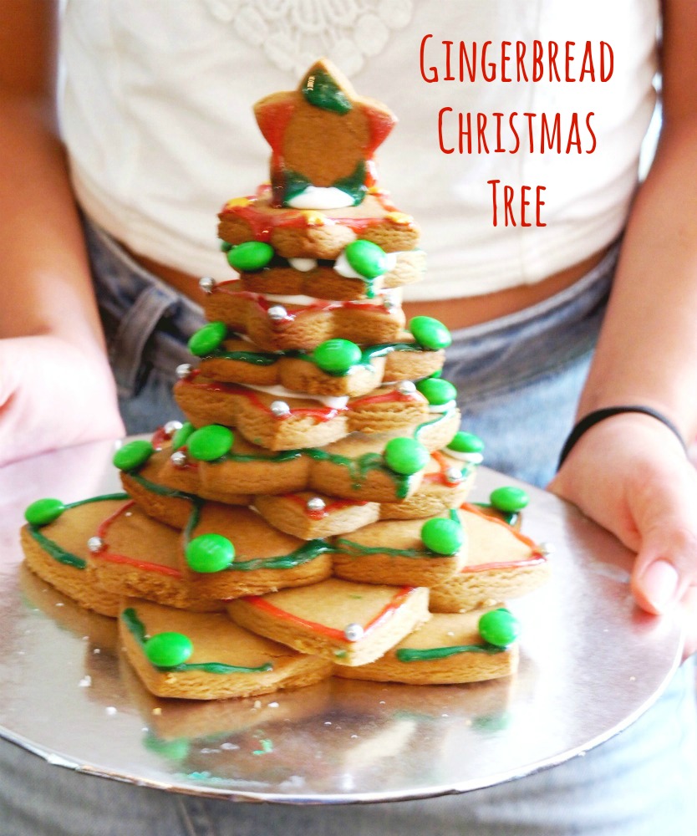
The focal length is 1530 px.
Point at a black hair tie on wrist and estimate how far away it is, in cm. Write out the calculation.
Position in the image: (608, 414)
Edge pixels: (568, 435), (669, 419)
Size in pixels = √((669 − 568)² + (435 − 419)²) = 102 px
Physical size ≈ 4.3 cm
Depth = focal length × physical size / size in pixels = 1530 × 4.3 / 102 = 64.5 cm
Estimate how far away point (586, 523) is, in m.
0.607
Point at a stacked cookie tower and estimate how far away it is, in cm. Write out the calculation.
Position in the image: (306, 452)
Edge pixels: (291, 683), (331, 66)
Size in pixels = √((331 − 291)² + (683 − 66)²) = 618 px
Physical size ≈ 20.3 cm
Depth = focal length × physical size / size in pixels = 1530 × 20.3 / 618 = 50.3 cm
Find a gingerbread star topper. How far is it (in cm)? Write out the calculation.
Position in the image: (323, 140)
Edge pixels: (316, 207), (328, 62)
Size in pixels = √((328 − 316)² + (207 − 62)²) = 145 px
Physical size ≈ 4.8 cm
Depth = focal length × physical size / size in pixels = 1530 × 4.8 / 145 = 50.6 cm
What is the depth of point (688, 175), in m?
0.696
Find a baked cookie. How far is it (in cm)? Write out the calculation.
Position in the image: (305, 466)
Edge pixels: (127, 471), (468, 471)
Size in pixels = 468 − 127 = 341 px
Physical size ≈ 11.1 cm
Depth = focal length × physical size / size in pixels = 1530 × 11.1 / 341 = 49.8 cm
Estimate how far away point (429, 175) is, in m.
0.663
